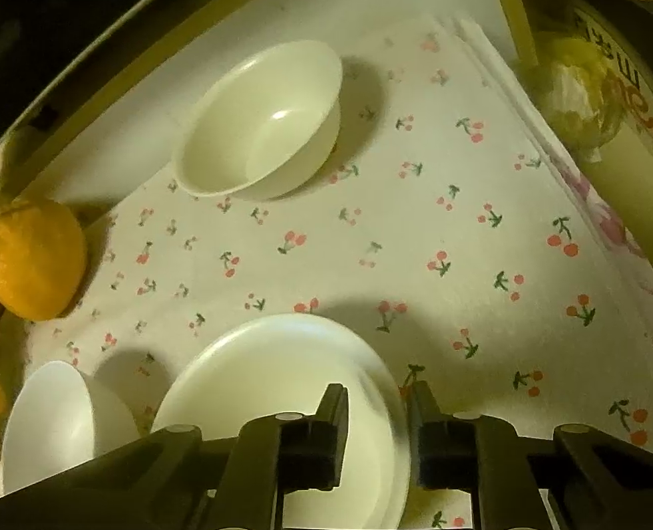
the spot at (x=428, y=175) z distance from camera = 244 mm
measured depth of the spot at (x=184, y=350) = 277 mm
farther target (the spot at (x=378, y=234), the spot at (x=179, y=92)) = the spot at (x=179, y=92)
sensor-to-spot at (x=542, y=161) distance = 211 mm
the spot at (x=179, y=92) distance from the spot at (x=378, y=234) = 212 mm
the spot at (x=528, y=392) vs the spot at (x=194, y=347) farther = the spot at (x=194, y=347)
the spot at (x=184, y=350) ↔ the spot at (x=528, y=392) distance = 190 mm
